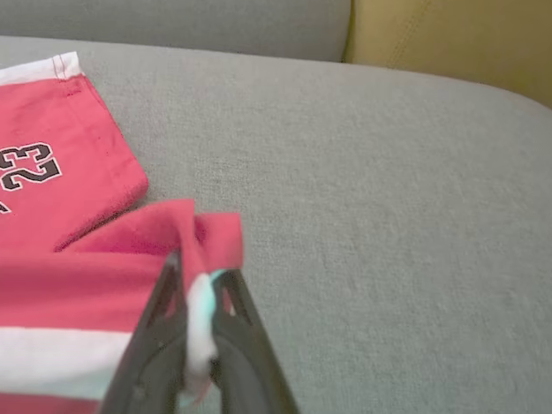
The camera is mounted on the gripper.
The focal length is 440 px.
**Question:** Out of the spot at (484, 395) and the spot at (49, 66), which one is the farther away?
A: the spot at (484, 395)
B: the spot at (49, 66)
**Answer:** B

**Question:** Not the pixel distance, the real one: how far is the spot at (66, 243) from the spot at (49, 66)?
A: 21 cm
B: 15 cm
**Answer:** B

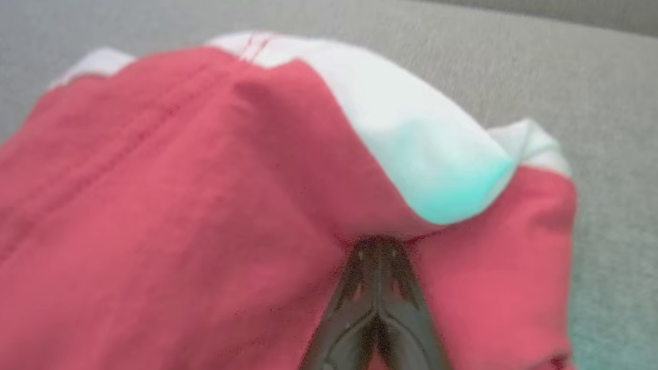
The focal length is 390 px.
**Question:** Out of the spot at (646, 342) and the spot at (554, 48), which one is the farther away?
A: the spot at (646, 342)
B: the spot at (554, 48)
**Answer:** B

**Question:** Not the pixel distance, the real one: how far is the spot at (63, 51) from the spot at (489, 84)?
A: 21 cm
B: 41 cm
C: 10 cm
D: 5 cm
**Answer:** A

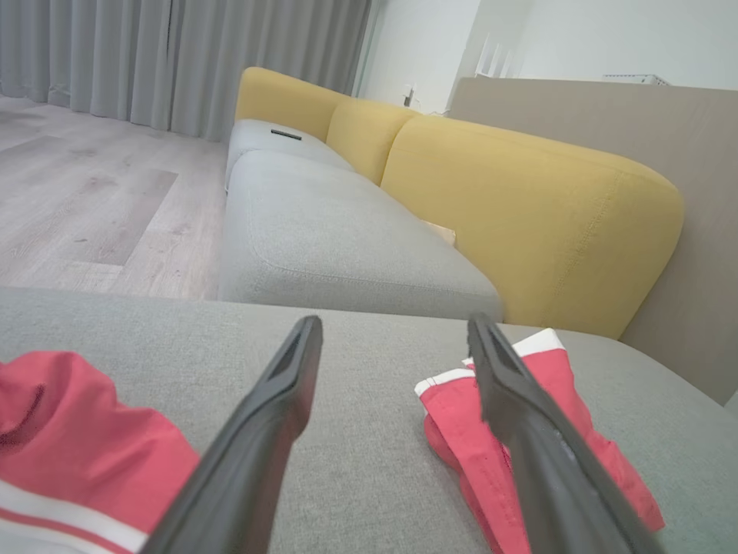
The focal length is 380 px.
**Question:** Out of the spot at (642, 38) and the spot at (237, 48), which one is the farther away?
A: the spot at (642, 38)
B: the spot at (237, 48)
**Answer:** B

**Question:** Not the pixel distance, the real one: how far is the spot at (237, 48) from the spot at (257, 401)?
A: 686 cm
B: 375 cm
C: 204 cm
**Answer:** B

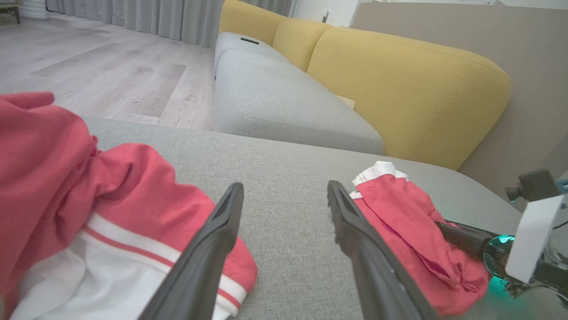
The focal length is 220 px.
**Question:** Out of the spot at (214, 110) and the spot at (503, 291), which one is the farther away?
A: the spot at (503, 291)
B: the spot at (214, 110)
**Answer:** B

**Question:** Not the pixel distance, the real one: how far is the spot at (86, 87) from the spot at (132, 25)?
A: 408 cm
B: 79 cm
C: 236 cm
D: 136 cm
**Answer:** C

